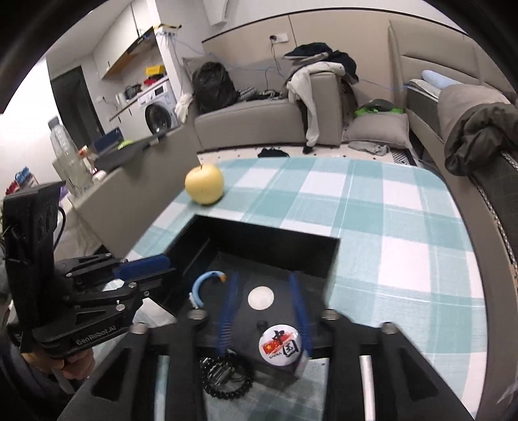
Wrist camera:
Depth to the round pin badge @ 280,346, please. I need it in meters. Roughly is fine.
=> Approximately 0.16 meters
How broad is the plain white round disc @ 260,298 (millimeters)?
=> Approximately 30 millimeters
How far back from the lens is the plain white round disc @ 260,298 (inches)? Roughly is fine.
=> Approximately 8 inches
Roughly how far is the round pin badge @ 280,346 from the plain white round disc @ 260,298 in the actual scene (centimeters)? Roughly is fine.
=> Approximately 6 centimeters
